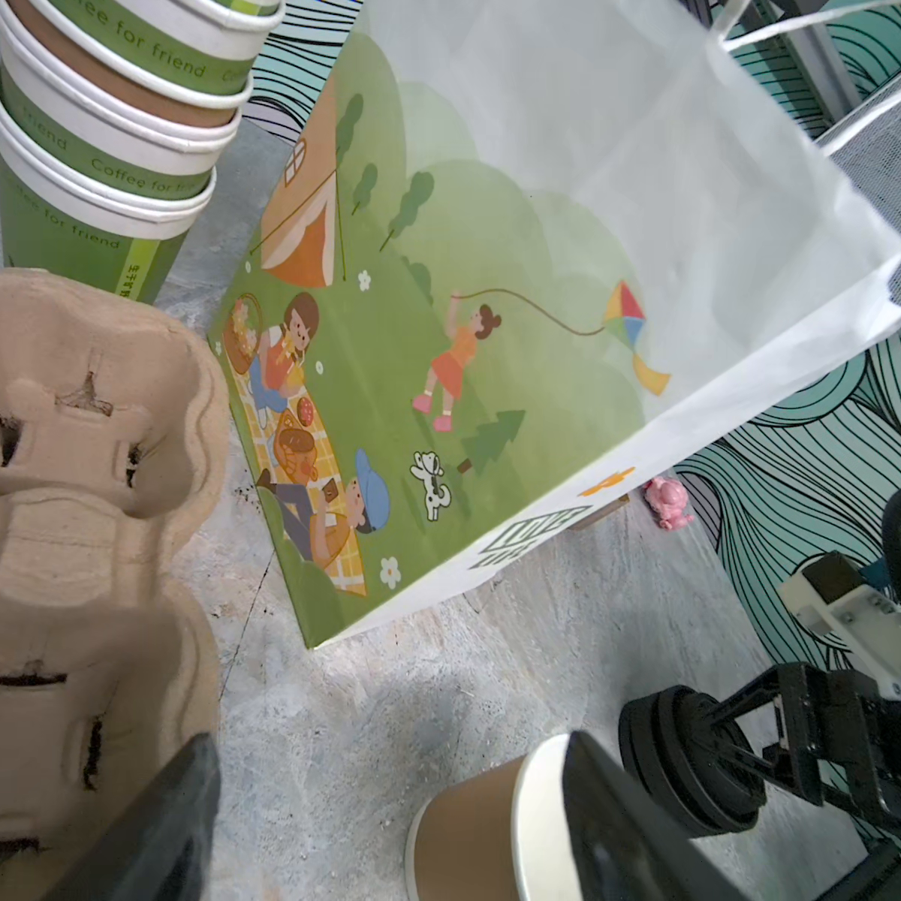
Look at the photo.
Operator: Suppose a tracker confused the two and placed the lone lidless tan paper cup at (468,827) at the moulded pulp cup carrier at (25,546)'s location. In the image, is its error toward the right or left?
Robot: left
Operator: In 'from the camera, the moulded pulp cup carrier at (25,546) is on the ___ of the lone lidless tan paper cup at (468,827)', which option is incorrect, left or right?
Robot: right
